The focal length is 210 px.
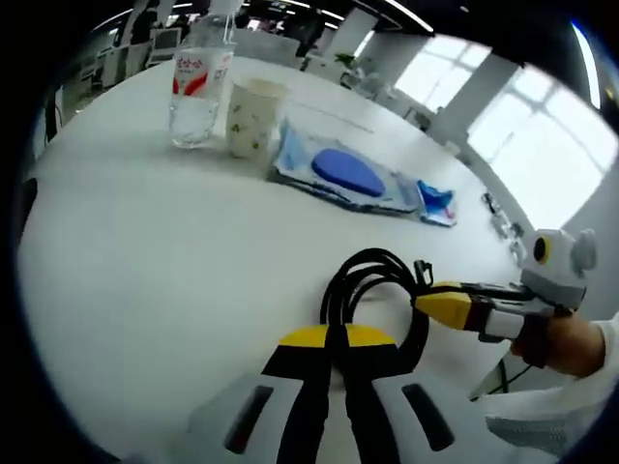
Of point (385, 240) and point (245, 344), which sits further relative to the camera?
point (385, 240)

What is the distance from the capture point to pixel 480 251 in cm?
38.7

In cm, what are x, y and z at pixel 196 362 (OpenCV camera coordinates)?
(-7.9, 7.4, 8.6)

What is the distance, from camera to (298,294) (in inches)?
5.78

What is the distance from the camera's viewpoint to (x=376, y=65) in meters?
3.589

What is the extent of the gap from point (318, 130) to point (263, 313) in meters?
0.321

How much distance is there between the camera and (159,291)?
97mm

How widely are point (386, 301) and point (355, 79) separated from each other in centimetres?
334.0

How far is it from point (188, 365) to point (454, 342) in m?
0.258

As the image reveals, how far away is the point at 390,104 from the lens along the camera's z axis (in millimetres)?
2736

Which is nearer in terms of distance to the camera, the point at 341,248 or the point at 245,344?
the point at 245,344

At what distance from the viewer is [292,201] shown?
0.200m

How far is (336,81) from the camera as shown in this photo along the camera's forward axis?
2.440 metres

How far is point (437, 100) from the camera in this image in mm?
2461

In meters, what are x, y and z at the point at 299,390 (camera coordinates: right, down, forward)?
(-0.010, 0.051, 0.055)

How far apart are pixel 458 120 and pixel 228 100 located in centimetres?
307.4

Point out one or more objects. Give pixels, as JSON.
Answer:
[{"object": "black cable coil", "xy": [371, 290]}]

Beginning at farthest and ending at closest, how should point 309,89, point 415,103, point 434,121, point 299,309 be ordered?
point 415,103, point 434,121, point 309,89, point 299,309
